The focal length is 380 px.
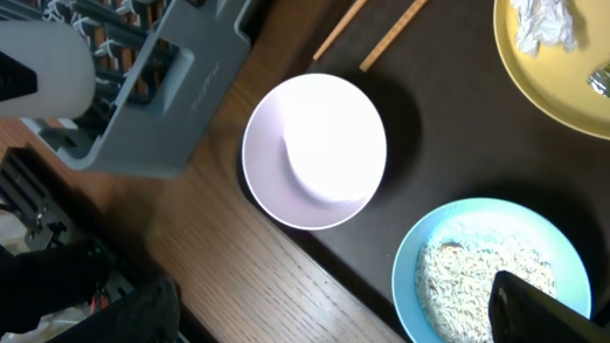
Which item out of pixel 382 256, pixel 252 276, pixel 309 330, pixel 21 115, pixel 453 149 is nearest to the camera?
pixel 21 115

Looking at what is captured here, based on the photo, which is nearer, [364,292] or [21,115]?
[21,115]

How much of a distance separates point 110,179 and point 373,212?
12.25 inches

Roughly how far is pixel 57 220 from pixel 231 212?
0.21 metres

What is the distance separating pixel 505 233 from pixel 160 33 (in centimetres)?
29.9

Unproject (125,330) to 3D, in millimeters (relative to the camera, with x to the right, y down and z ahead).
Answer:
(-35, 31, 77)

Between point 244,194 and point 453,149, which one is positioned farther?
point 244,194

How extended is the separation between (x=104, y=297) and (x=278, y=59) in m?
0.31

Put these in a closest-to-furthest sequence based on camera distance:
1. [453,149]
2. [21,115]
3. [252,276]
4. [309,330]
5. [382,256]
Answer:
1. [21,115]
2. [453,149]
3. [382,256]
4. [309,330]
5. [252,276]

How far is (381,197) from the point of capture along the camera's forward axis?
12.51 inches

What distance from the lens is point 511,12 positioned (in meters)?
0.27

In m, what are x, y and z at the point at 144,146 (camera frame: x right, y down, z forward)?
(-0.143, -0.022, 0.346)

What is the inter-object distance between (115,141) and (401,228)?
246 mm

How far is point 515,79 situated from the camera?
10.30 inches

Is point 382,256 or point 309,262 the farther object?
point 309,262

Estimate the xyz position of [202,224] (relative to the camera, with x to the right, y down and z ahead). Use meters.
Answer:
(-0.103, 0.054, 0.394)

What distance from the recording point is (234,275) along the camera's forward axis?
37.6 cm

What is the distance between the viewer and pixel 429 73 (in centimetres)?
30.4

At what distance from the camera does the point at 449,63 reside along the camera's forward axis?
297 mm

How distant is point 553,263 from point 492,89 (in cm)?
13.4

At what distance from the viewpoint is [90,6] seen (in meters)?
0.42

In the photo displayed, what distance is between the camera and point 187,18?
0.30m

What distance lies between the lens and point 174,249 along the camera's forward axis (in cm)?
40.8
